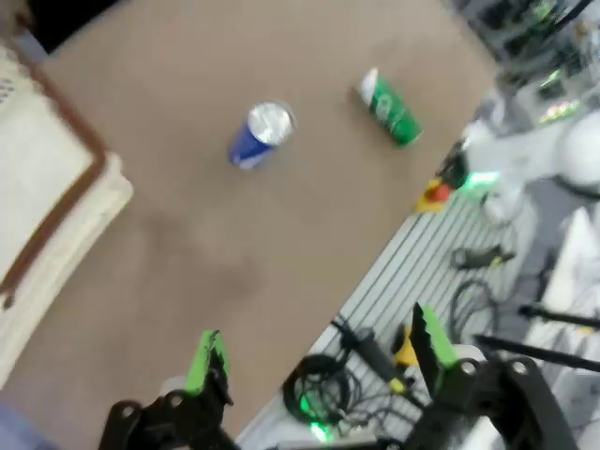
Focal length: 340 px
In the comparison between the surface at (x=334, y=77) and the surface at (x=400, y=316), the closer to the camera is the surface at (x=334, y=77).
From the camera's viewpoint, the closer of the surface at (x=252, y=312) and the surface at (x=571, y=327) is the surface at (x=252, y=312).
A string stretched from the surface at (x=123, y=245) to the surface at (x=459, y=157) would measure 0.749 m.
